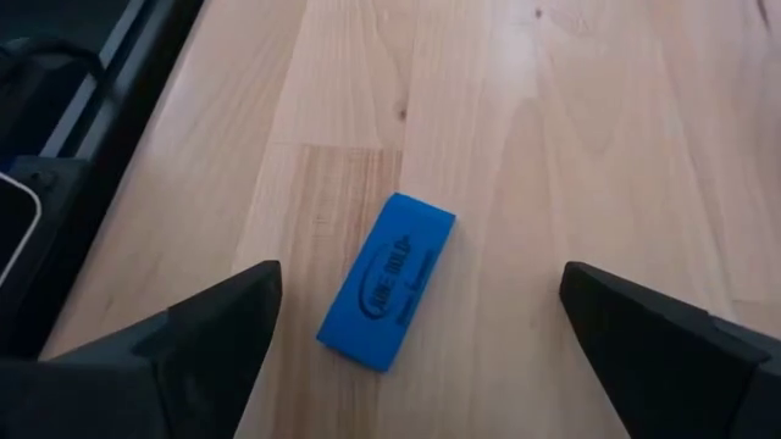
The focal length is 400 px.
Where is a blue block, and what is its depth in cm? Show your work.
Location: (387, 281)
Opposite edges: (351, 357), (420, 201)
Apparent size = √((420 - 351)² + (357 - 201)²) = 171 px
Physical size ≈ 4.4 cm
Depth = focal length · physical size / apparent size = 400 · 4.4 / 171 = 10.3 cm
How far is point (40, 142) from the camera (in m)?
0.12
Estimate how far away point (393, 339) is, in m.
0.09
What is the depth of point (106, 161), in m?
0.12
